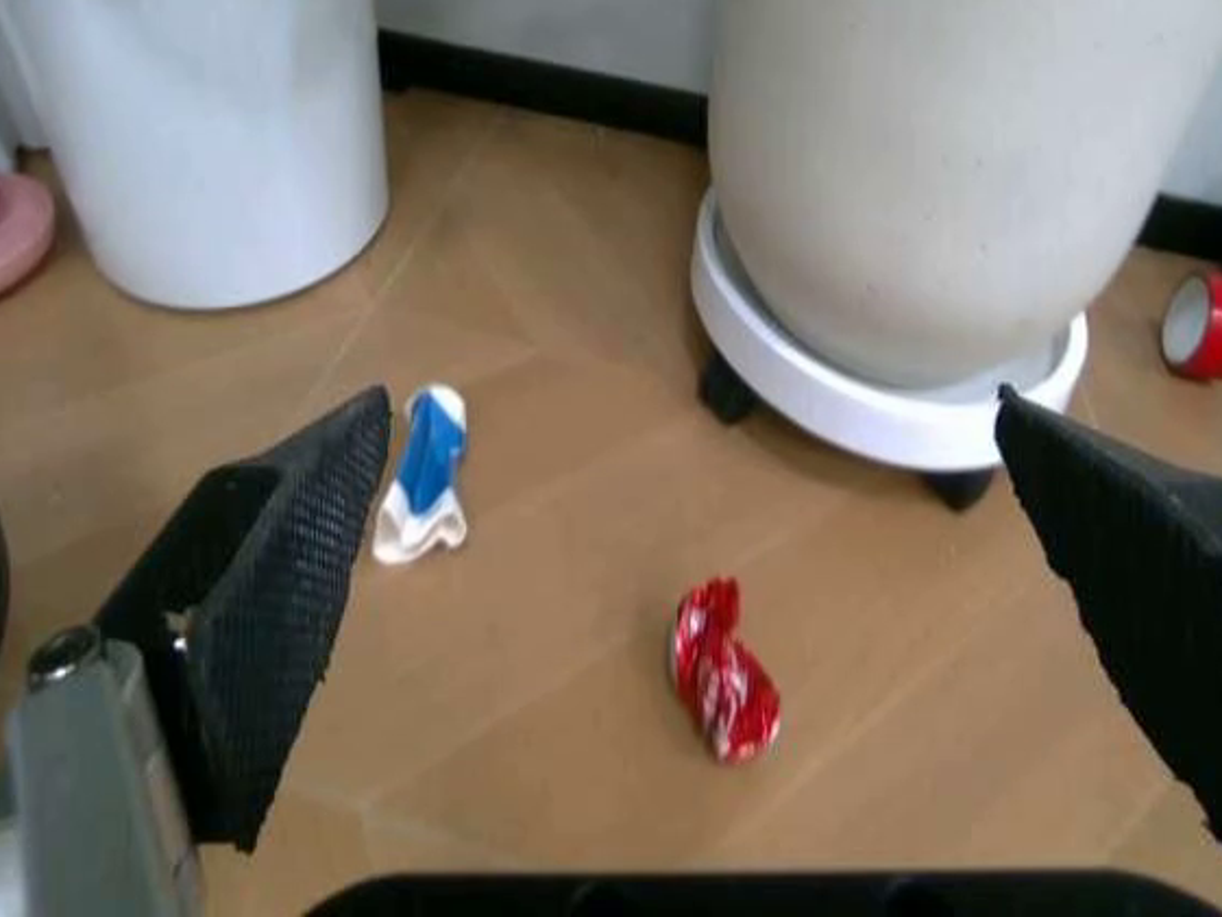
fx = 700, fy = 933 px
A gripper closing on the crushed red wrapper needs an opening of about 5.8 cm.
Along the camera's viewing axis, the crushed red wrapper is 48.9 cm out.
